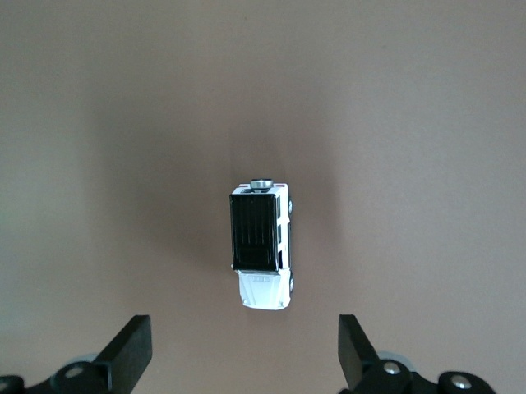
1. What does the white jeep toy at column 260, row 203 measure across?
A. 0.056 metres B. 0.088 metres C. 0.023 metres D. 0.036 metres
A
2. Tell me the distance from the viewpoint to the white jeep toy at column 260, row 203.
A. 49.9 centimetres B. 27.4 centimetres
B
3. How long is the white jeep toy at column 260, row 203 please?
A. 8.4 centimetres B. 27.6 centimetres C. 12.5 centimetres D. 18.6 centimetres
C
